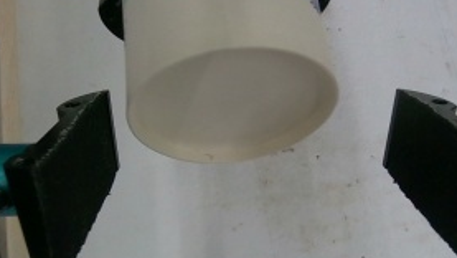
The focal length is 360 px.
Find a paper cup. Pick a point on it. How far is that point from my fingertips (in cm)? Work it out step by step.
Where the fingertips would meet: at (250, 151), depth: about 11.2 cm
Paper cup: at (233, 85), depth: about 8.9 cm
Forward = object depth - fingertip depth = 8.9 - 11.2 = -2.3 cm
Right of the fingertips: about -0.6 cm
Down from the fingertips: about -1.8 cm
Distance = sqrt(forward^2 + right^2 + down^2) = sqrt((-2.3)^2 + (-0.6)^2 + (-1.8)^2) = 3.0 cm
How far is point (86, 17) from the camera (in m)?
0.238
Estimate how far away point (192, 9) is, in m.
0.081
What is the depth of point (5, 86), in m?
0.223
